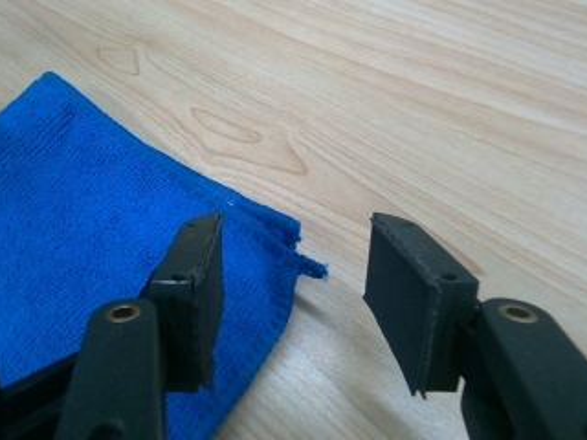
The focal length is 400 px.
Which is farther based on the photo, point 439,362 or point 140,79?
point 140,79

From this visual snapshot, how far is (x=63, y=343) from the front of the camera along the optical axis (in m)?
0.108

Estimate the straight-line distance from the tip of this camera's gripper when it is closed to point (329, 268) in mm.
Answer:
32

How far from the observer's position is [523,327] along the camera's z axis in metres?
0.064

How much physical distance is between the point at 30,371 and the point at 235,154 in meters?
0.104

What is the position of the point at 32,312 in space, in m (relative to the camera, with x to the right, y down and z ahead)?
(-0.078, 0.028, 0.113)

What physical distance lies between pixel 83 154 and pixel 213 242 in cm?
9.8

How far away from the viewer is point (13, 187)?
0.142 m

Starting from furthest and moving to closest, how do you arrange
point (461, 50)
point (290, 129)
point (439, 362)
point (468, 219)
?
point (461, 50) → point (290, 129) → point (468, 219) → point (439, 362)

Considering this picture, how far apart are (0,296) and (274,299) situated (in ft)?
0.279

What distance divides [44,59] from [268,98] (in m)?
0.120

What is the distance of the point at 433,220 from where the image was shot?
0.492 feet

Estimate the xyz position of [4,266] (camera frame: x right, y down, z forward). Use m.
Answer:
(-0.095, 0.015, 0.123)

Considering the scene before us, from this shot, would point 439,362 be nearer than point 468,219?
Yes

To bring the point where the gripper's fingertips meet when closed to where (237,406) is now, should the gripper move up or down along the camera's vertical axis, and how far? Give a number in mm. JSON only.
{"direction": "down", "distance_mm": 45}

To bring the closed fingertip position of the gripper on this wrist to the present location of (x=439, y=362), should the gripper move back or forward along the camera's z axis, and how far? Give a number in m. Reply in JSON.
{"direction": "back", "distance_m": 0.039}

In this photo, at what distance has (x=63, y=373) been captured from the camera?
2.48 inches

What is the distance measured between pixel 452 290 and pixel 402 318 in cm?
1.6

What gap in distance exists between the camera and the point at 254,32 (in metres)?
0.201

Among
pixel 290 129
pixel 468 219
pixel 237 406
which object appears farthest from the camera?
pixel 290 129

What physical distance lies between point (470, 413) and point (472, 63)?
6.63 inches

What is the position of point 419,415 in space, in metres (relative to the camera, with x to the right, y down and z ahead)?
(0.037, 0.057, 0.119)

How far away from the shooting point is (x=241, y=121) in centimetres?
17.3

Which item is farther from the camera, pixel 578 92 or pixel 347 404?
pixel 578 92

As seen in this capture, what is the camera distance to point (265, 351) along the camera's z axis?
0.113 metres

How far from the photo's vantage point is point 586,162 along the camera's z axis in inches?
6.41

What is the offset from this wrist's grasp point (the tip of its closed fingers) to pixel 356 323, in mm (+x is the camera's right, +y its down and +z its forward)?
(20, 27, 19)
